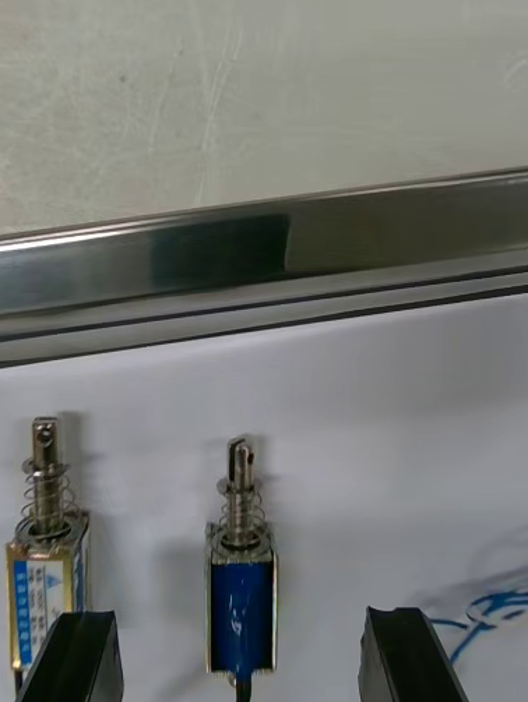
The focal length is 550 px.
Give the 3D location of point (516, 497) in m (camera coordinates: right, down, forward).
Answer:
(0.059, 0.034, 0.128)

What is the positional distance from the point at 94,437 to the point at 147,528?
0.024 metres

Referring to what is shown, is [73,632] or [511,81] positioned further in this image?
[511,81]

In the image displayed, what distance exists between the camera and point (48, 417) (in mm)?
108

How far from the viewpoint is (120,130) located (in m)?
0.106

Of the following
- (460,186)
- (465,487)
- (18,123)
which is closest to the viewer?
(460,186)

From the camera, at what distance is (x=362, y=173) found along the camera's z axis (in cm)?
11.2

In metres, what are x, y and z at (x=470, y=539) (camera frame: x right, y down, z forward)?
(0.049, 0.044, 0.129)

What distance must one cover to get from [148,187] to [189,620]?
0.097 meters

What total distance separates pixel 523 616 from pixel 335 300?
9.4 centimetres

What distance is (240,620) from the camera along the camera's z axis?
112 millimetres

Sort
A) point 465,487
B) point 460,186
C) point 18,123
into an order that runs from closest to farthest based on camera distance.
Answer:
1. point 460,186
2. point 18,123
3. point 465,487

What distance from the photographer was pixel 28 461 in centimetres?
10.7

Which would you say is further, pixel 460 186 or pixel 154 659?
pixel 154 659

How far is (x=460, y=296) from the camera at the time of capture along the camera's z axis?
0.116m

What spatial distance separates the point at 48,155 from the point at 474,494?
117 millimetres

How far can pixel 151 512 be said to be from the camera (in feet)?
0.391

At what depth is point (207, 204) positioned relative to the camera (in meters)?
0.110

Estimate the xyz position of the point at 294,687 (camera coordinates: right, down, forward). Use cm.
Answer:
(0.7, 8.3, 13.3)

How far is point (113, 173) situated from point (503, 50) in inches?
3.16

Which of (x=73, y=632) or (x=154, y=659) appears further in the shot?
(x=154, y=659)

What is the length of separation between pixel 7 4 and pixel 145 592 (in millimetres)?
123

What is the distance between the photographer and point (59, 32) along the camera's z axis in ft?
0.333
